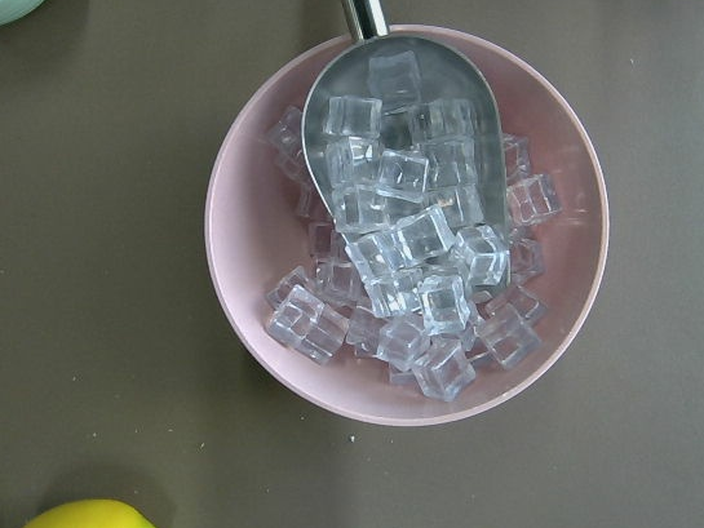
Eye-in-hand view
Input: Looking at this photo, what's the depth of pixel (690,174)?
Output: The depth of pixel (690,174) is 37.8 centimetres.
Input: In this picture, how far from the camera is pixel (51,61)?
Output: The depth of pixel (51,61) is 41.4 centimetres.
Input: Along the viewing direction, how far away is pixel (153,41)?
Output: From where the picture was taken, pixel (153,41) is about 40.9 centimetres away.
Input: Is it pixel (614,464) or pixel (224,288) that's farther from the camera?
Output: From the camera's viewpoint, the farther of pixel (614,464) and pixel (224,288) is pixel (614,464).
Input: Estimate depth: pixel (313,497).
Output: Along the camera's viewing axis, pixel (313,497) is 38.8 centimetres out.
Input: In this picture, how far from the camera is pixel (523,446)?
Output: The camera is separated from pixel (523,446) by 37.9 centimetres.
Input: In the actual world, pixel (313,497) is how far from pixel (614,464)?
Output: Going straight from pixel (313,497) to pixel (614,464) covers 19.2 centimetres.
